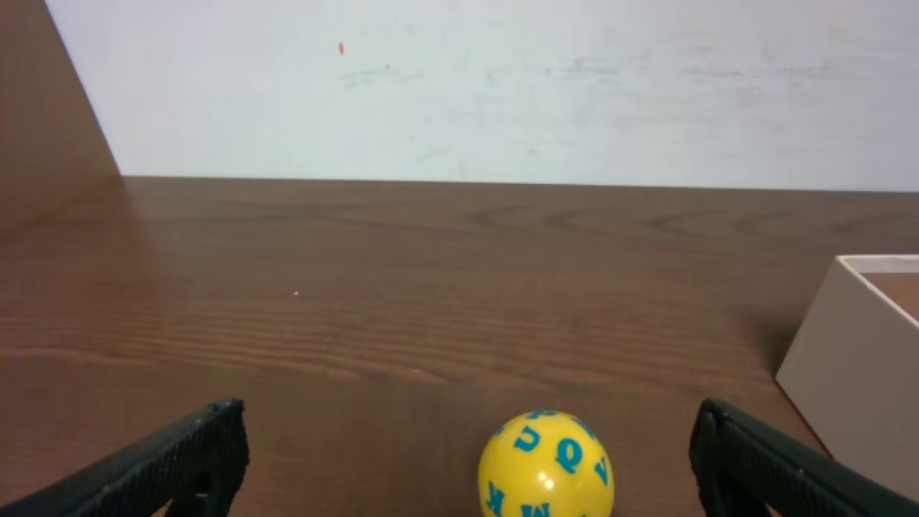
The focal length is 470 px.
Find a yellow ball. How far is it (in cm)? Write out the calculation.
Location: (543, 466)
Edges: (480, 463), (609, 463)
Size in pixels = 609 − 480 = 129 px
Physical size ≈ 6.0 cm
Distance = focal length × physical size ÷ size in pixels = 470 × 6.0 ÷ 129 = 21.9 cm
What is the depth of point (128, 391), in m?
0.32
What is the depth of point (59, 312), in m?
0.40
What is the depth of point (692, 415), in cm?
30.0
